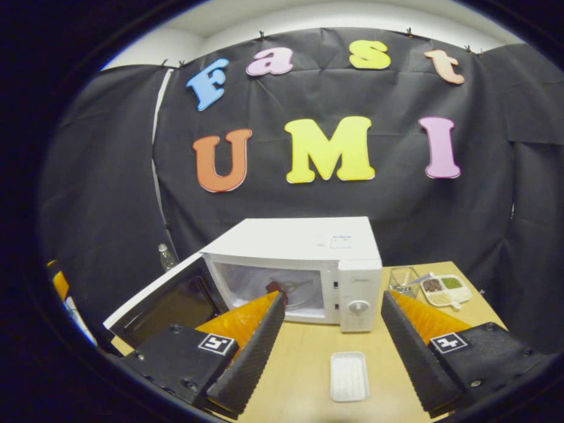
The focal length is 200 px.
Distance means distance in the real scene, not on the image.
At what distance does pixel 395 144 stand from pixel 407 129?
0.10 m

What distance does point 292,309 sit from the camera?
46.9 centimetres

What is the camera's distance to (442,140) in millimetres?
540

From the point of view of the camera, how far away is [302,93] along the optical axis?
700 mm

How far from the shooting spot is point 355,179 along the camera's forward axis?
0.73 m

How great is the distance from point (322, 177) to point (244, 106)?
20.50 inches

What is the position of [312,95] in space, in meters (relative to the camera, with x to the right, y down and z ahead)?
(0.097, -0.562, 0.694)

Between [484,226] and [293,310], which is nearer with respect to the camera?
[293,310]

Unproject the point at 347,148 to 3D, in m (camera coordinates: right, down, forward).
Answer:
(0.248, -0.288, 0.717)

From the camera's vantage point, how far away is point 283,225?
0.58 m

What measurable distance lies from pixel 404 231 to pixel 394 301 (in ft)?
2.40

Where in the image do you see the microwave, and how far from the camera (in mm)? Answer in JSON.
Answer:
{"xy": [298, 263], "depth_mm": 367}

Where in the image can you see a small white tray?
(348, 376)

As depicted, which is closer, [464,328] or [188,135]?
[464,328]

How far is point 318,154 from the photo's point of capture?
757 mm

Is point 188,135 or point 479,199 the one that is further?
point 188,135

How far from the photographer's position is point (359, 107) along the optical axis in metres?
0.65

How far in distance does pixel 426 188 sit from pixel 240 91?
0.96m

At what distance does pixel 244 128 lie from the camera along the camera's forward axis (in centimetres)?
78.9
